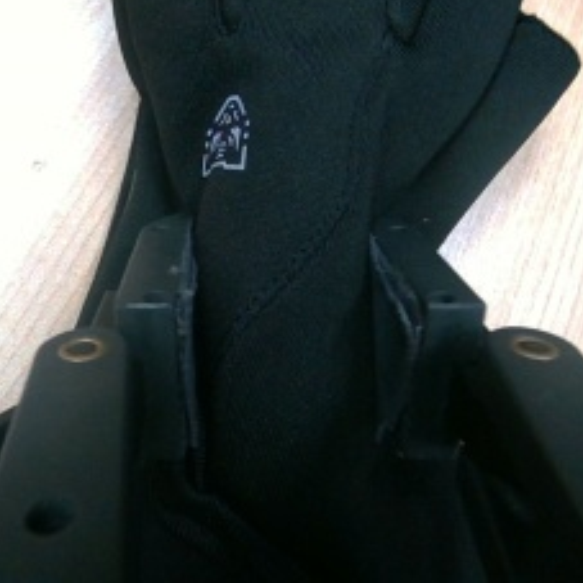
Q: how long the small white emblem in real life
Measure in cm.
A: A ruler laid along the small white emblem would read about 1.2 cm.
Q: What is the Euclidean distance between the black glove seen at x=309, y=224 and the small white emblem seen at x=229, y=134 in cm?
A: The black glove and the small white emblem sit about 2.0 cm from each other.
